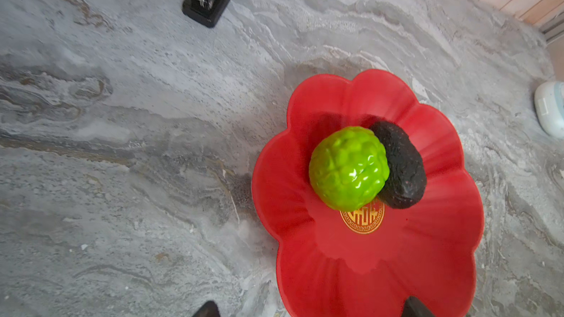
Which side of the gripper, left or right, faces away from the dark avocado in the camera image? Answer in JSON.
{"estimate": "left"}
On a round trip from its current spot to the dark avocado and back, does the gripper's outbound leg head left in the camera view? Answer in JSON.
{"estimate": "no"}
